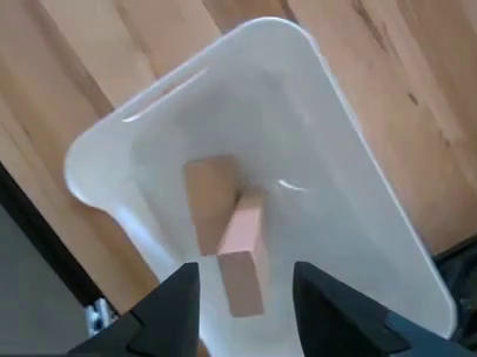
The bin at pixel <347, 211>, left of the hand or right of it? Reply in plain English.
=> Should be right.
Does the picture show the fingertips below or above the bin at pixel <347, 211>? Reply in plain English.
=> In the picture, the fingertips are below the bin at pixel <347, 211>.
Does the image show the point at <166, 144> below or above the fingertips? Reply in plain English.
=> In the image, the point at <166, 144> is above the fingertips.
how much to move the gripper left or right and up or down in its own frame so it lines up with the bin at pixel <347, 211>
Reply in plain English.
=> The gripper should go 8.5cm right and 4.0cm down.
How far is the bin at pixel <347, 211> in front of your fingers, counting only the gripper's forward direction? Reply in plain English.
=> 16.0cm.
